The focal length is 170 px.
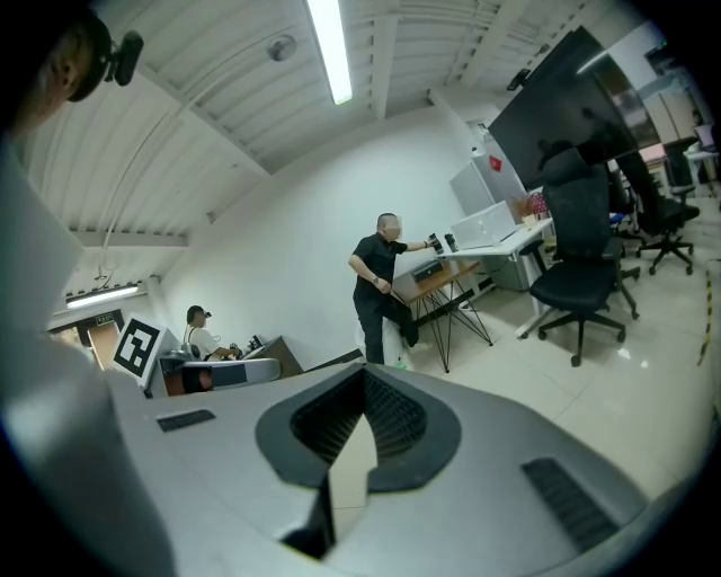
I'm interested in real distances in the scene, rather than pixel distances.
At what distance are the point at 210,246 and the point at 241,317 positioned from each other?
46.75 inches

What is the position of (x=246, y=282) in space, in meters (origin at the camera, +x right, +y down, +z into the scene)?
(-1.599, -0.027, 2.076)

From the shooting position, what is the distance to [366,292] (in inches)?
57.12

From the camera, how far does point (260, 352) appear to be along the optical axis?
1765mm

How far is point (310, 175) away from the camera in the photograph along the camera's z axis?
6.179 ft

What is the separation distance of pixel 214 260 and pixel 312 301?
166.6 centimetres

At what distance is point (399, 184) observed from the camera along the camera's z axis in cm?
187.5

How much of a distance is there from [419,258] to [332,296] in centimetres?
116.3

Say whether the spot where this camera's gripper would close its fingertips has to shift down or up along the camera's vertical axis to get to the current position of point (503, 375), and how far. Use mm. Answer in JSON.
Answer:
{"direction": "down", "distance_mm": 567}

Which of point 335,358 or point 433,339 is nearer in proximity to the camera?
point 433,339

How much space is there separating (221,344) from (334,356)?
191.8 cm

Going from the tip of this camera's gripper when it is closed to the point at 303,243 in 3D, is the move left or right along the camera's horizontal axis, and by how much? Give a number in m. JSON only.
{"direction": "left", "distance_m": 0.715}

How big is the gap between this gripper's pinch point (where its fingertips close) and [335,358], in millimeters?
2307

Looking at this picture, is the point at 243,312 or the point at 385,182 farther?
the point at 243,312

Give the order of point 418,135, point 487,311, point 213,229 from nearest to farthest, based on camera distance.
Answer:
point 487,311, point 418,135, point 213,229

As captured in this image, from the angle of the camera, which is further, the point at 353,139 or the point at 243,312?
the point at 243,312

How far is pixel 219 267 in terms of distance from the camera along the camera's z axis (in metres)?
2.060

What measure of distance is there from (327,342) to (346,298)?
65.6 centimetres

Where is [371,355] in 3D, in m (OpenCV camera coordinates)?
(0.080, 0.655, 1.491)

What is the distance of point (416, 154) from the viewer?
181.1 cm

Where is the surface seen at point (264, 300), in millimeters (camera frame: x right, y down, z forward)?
(-1325, 217, 2104)

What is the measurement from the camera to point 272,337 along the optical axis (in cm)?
217.6

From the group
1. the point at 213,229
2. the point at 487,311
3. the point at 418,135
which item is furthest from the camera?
the point at 213,229

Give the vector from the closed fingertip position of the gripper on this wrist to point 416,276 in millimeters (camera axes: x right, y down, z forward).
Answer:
(443, -115, 1236)

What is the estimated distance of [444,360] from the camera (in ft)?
4.012

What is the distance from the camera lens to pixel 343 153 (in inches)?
72.36

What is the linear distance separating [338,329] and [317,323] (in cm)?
28.7
